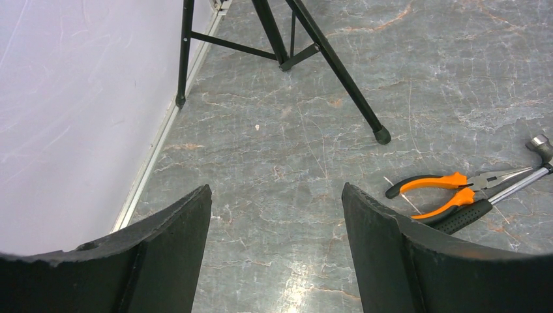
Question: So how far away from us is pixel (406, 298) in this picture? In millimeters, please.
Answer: Looks like 76mm.

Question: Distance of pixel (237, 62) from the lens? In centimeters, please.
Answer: Maybe 50.4cm.

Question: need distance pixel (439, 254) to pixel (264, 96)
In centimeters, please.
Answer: About 42.2cm apart.

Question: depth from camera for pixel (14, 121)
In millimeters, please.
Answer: Its depth is about 319mm.

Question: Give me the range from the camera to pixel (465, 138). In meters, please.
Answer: About 0.366m.

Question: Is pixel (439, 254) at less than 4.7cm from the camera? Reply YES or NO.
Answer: NO

